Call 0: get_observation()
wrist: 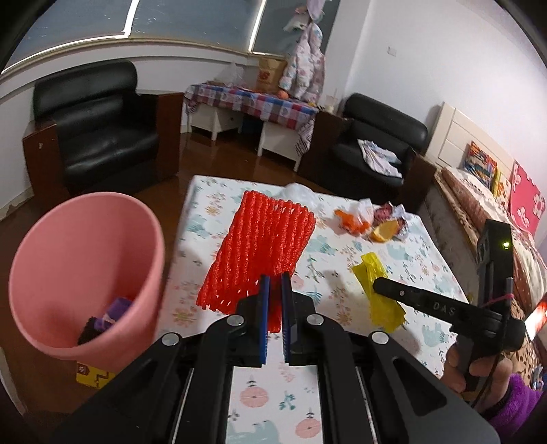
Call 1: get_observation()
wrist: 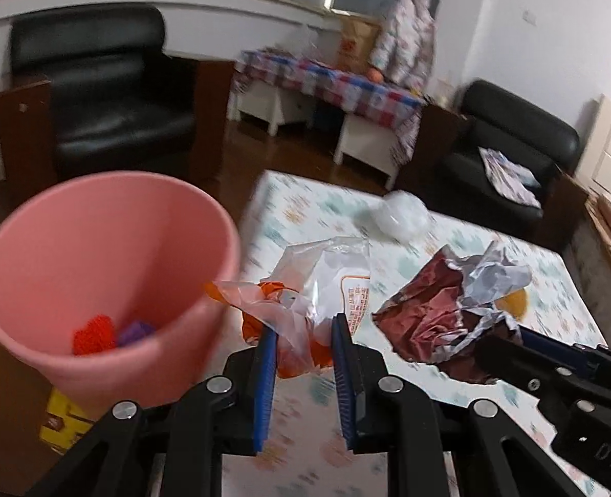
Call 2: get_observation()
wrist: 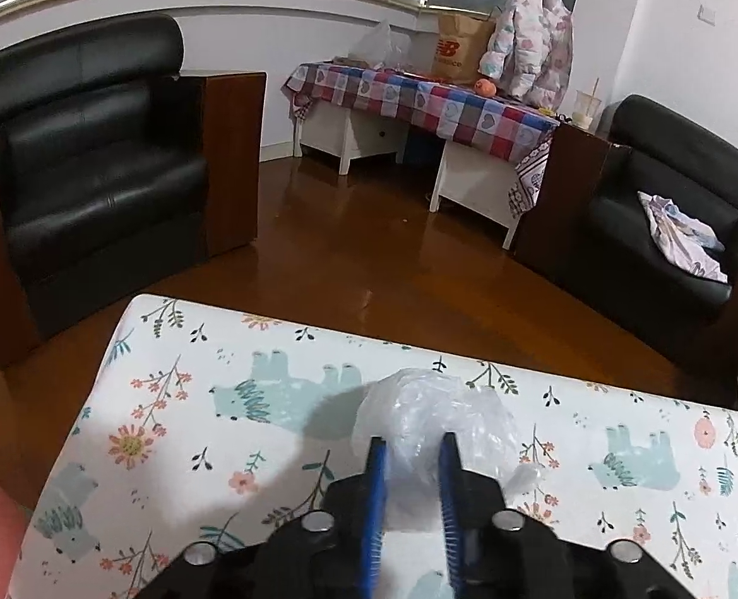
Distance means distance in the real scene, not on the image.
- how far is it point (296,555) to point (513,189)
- Roughly 137 centimetres
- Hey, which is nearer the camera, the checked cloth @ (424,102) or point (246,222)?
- Point (246,222)
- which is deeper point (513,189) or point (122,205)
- Point (513,189)
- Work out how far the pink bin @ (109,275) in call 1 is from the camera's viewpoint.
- Roughly 32 centimetres
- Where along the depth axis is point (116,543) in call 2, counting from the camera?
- Roughly 10 centimetres
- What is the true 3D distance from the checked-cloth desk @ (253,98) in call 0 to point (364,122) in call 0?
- Roughly 98 centimetres
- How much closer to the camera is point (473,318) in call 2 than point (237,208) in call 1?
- 18 centimetres
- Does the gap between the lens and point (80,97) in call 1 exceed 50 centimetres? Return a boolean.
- True
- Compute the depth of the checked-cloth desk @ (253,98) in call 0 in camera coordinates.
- Roughly 146 centimetres
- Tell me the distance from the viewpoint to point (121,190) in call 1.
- Roughly 29 centimetres
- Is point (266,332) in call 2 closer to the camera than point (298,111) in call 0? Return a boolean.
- True
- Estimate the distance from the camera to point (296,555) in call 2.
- Roughly 6 centimetres
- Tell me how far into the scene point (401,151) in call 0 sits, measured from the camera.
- Roughly 147 centimetres
